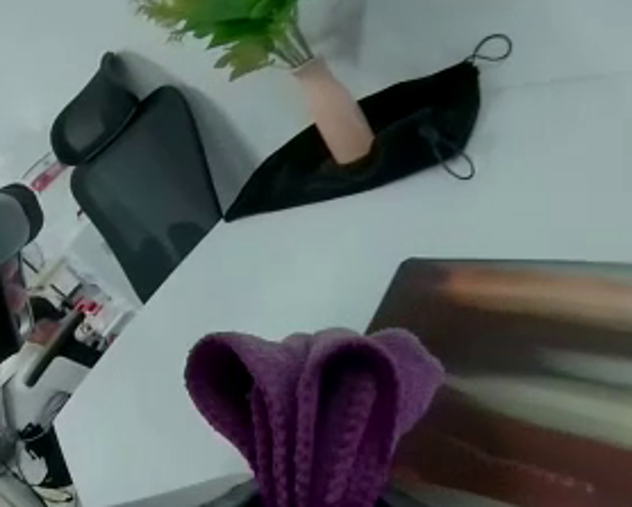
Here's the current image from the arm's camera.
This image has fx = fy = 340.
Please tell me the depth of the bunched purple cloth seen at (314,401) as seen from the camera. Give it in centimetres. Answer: Somewhere near 8.2 centimetres.
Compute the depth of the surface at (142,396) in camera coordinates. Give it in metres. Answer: 0.289 metres from the camera.
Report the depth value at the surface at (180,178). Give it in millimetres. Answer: Depth: 776 millimetres.
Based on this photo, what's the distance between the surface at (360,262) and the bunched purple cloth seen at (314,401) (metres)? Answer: ~0.197 metres
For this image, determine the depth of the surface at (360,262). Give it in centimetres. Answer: The camera is 27.3 centimetres from the surface at (360,262).
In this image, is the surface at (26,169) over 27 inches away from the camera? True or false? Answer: true
